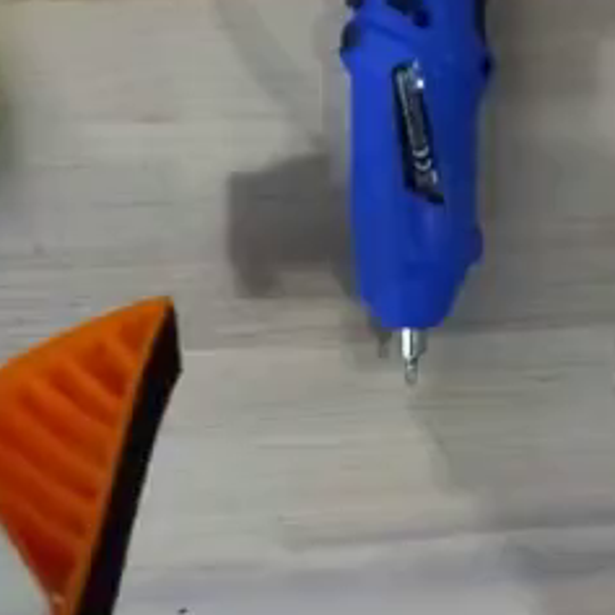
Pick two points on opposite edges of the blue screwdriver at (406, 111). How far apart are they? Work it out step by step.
True size ~ 4.5 cm
Opposite edges: (351, 111), (478, 111)
Apparent size = 478 - 351 = 127 px
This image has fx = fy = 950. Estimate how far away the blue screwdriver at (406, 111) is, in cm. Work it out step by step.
Depth = focal length * true size / apparent size = 950 * 4.5 / 127 = 33.7 cm
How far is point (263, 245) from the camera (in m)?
0.38
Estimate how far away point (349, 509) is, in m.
0.40
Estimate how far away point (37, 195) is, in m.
0.37
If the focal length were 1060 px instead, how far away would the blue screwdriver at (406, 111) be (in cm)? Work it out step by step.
Depth = focal length * true size / apparent size = 1060 * 4.5 / 127 = 37.6 cm
